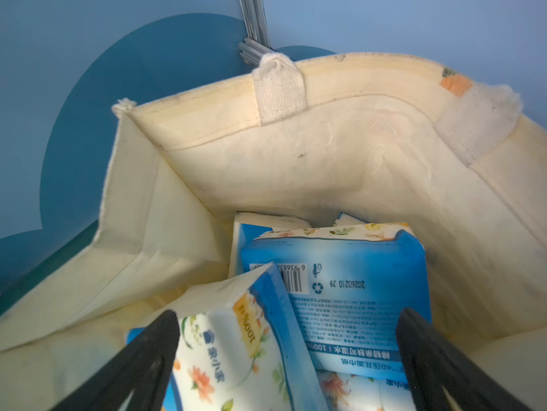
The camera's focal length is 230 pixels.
Operator: Tell me the distance between the camera and the spot at pixel (465, 267). I need it in centimeters. Answer in a sentence.
Robot: Looking through the camera, the spot at pixel (465, 267) is about 16.7 cm away.
Operator: Estimate, in the real 3D scene, the distance from the floral pack at (231, 355) to the barcode pack at (337, 284). I need it in centimeters. Answer in a sentence.
Robot: As the crow flies, the floral pack at (231, 355) to the barcode pack at (337, 284) is 7.6 cm.
Operator: Estimate the camera's range to the barcode pack at (337, 284). I need it in centimeters. Answer in a sentence.
Robot: The z-distance from the camera to the barcode pack at (337, 284) is 15.3 cm.
Operator: Tell me if the floral pack at (231, 355) is beyond 9 cm from the camera.
Robot: Yes
